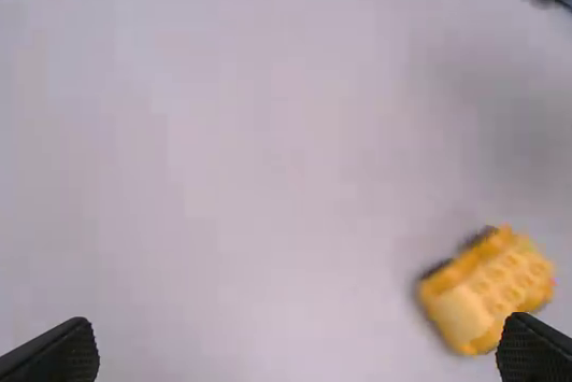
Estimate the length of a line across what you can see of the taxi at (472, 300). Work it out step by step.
True span ≈ 9.3 cm
Opposite edges: (436, 329), (538, 250)
Span in pixels = √((538 - 436)² + (329 - 250)²) = 129 px
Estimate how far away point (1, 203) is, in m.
0.26
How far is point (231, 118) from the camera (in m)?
0.33
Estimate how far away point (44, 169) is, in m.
0.28
